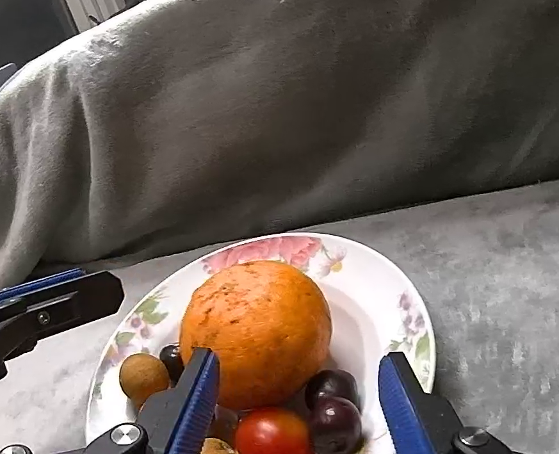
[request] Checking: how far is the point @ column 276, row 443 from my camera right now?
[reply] ~13.5 cm
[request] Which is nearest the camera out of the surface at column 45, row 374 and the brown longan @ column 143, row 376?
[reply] the brown longan @ column 143, row 376
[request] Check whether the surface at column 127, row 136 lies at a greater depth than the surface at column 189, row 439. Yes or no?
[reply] yes
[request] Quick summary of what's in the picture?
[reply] A gripper is reaching toward a floral plate of mixed fruit, including a big orange one, set on a grey fabric surface.
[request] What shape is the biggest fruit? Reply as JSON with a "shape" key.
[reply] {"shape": "round"}
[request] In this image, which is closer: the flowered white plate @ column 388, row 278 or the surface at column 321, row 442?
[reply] the surface at column 321, row 442
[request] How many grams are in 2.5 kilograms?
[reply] 2.5 kilograms is 2500 grams.
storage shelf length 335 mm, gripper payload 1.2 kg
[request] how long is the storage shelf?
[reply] 335 mm
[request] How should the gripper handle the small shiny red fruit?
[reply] Close slowly with light force so the skin doesn't split.
